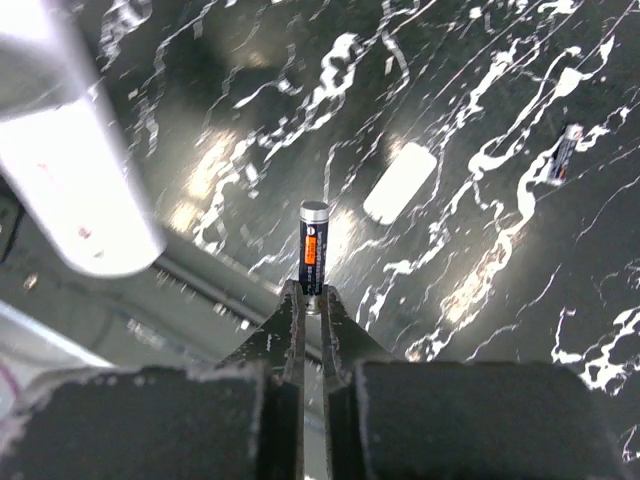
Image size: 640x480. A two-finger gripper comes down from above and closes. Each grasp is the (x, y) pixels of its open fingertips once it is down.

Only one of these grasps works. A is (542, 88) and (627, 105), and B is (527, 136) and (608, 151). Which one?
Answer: B

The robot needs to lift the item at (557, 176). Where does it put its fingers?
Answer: [[539, 144], [590, 154]]

